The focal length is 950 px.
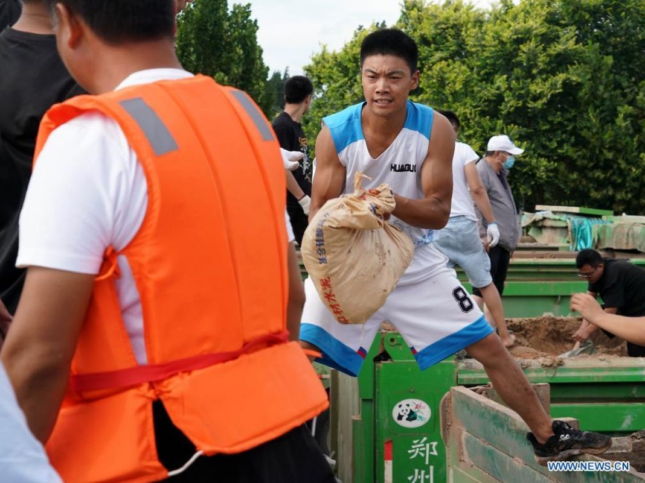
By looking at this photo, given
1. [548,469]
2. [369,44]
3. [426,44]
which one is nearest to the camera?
[548,469]

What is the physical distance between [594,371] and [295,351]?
378 centimetres

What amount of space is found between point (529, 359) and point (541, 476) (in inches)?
74.3

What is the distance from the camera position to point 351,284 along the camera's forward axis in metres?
4.20

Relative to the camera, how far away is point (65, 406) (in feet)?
6.54

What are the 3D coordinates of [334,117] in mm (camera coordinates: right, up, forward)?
(60, 633, 4859)

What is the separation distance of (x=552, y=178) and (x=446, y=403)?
24.1 m

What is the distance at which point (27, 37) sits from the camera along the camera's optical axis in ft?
9.62

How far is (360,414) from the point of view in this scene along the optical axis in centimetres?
525

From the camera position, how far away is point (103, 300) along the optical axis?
1.89 m

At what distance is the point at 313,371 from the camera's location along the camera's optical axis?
88.5 inches

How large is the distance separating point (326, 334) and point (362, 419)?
74 cm

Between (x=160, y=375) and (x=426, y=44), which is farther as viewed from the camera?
(x=426, y=44)

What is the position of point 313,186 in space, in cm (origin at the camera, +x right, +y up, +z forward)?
(-5, 28, 485)

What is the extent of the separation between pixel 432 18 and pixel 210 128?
3245cm

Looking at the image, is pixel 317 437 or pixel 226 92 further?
pixel 317 437

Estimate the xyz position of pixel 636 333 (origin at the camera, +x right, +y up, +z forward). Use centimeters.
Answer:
(151, -44, 456)

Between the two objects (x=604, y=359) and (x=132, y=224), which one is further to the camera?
(x=604, y=359)

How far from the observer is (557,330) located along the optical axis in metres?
8.95

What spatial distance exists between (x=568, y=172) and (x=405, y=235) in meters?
24.8

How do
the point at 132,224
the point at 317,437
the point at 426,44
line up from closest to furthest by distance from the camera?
the point at 132,224
the point at 317,437
the point at 426,44

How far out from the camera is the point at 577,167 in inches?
1106

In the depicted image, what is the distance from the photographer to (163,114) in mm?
1951
